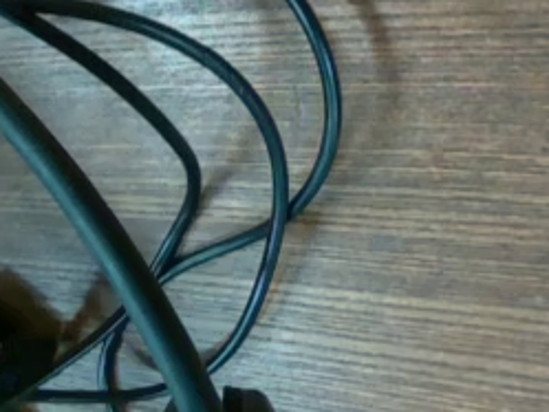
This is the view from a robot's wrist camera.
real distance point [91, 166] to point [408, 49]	9 cm.
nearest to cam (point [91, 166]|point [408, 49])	Point [408, 49].
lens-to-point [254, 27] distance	16 cm.
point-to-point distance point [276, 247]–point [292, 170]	2 cm.
